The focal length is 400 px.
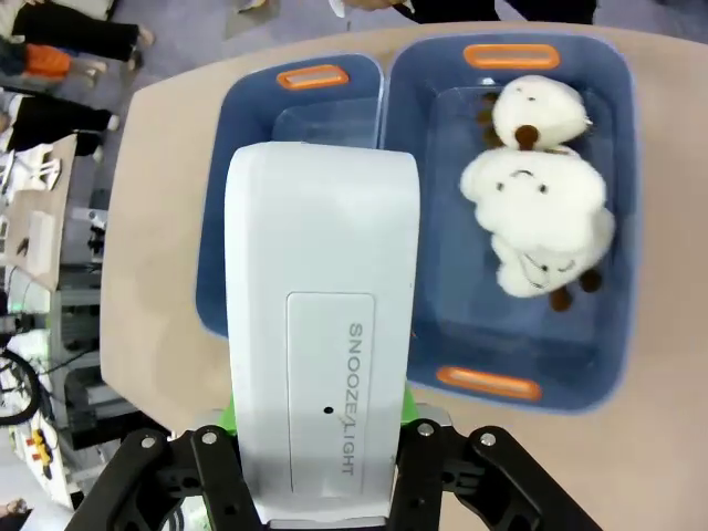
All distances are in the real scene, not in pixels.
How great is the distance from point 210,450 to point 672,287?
1.148 feet

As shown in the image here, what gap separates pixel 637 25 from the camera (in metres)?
0.784

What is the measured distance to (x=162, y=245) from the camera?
624 mm

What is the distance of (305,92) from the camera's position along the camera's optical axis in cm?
43.8

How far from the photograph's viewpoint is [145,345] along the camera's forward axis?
2.093 feet

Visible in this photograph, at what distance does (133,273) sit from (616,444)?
758mm

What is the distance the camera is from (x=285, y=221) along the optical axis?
89 millimetres

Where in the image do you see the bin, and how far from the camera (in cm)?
(626, 221), 25.2 cm

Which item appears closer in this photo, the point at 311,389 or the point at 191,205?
the point at 311,389

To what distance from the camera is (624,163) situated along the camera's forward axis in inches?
10.07

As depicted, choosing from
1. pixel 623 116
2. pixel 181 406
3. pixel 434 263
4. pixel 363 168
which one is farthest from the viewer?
pixel 181 406

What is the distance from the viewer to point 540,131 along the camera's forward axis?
294 millimetres

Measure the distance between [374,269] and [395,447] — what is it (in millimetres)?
50

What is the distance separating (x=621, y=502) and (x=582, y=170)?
0.305 metres

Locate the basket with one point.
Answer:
(215, 278)

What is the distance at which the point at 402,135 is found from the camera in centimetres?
35.7

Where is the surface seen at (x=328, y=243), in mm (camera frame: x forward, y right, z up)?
(91, -4, 8)

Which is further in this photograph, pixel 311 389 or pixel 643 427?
pixel 643 427

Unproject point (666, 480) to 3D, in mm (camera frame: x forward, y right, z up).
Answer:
(247, 288, -183)
